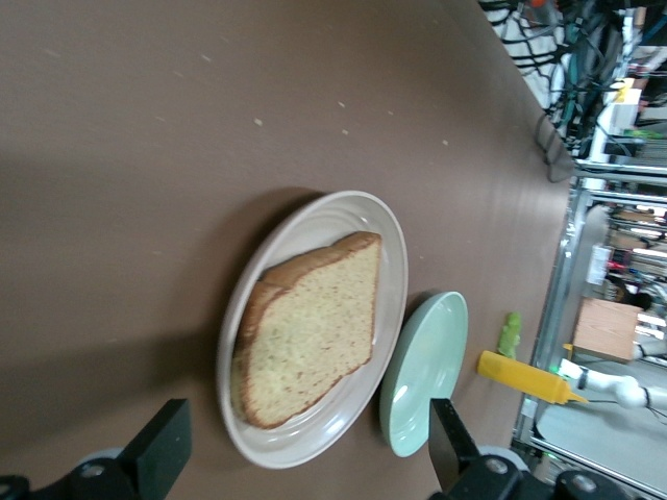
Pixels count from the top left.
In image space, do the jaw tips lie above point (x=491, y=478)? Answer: Yep.
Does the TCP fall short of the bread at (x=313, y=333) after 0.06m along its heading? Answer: Yep.
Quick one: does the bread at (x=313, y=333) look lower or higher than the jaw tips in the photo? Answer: Higher.
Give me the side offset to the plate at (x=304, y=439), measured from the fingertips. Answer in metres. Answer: Left by 0.014m.
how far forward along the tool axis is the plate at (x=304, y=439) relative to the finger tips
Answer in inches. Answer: Approximately 5.3in.
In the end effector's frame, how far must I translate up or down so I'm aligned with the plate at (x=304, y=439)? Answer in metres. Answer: Down by 0.091m.
